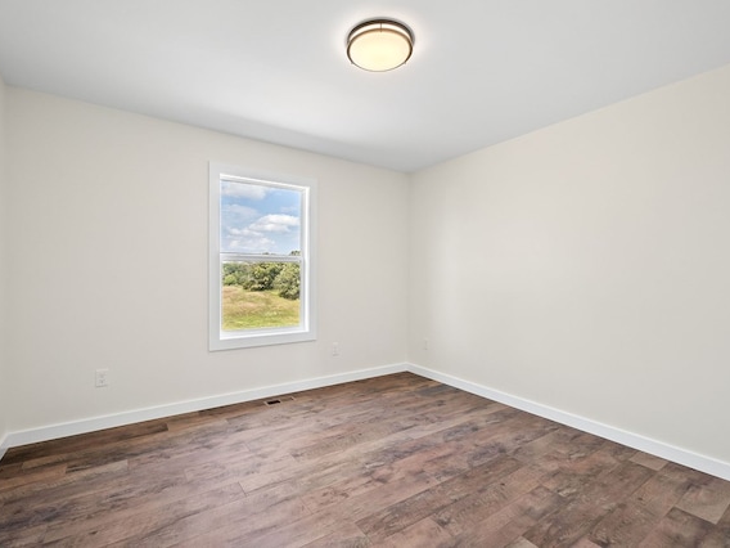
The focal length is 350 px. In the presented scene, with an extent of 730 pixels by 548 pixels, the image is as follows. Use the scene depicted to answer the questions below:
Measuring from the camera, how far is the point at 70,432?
100 inches

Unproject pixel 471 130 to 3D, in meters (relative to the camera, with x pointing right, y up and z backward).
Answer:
(0.94, 1.28, -3.21)

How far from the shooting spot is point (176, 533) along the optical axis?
1.62 metres

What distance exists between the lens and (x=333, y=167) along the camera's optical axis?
394 centimetres

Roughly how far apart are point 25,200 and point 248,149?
173 centimetres

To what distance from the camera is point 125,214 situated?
2769mm

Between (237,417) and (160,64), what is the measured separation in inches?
104

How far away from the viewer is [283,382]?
359 centimetres

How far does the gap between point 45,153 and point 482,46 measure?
304cm

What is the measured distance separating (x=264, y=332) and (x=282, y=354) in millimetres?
289

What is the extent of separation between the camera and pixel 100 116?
2.67m

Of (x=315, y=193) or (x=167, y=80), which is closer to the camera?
(x=167, y=80)

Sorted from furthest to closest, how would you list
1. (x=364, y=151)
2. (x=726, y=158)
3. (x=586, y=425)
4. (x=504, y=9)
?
(x=364, y=151)
(x=586, y=425)
(x=726, y=158)
(x=504, y=9)

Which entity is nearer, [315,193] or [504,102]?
[504,102]

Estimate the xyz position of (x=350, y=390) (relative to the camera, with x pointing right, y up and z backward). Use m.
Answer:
(-0.16, -1.23, -3.74)

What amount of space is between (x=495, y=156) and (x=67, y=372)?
410 centimetres

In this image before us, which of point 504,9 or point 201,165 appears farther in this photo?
point 201,165

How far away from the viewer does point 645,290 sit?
8.39ft

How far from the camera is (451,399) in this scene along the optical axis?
3521 mm

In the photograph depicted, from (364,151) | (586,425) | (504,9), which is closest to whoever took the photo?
(504,9)

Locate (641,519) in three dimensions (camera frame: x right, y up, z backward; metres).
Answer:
(1.39, -1.23, -1.83)

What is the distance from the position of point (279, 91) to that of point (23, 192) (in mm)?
1937

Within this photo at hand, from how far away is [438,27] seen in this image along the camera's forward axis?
188 centimetres
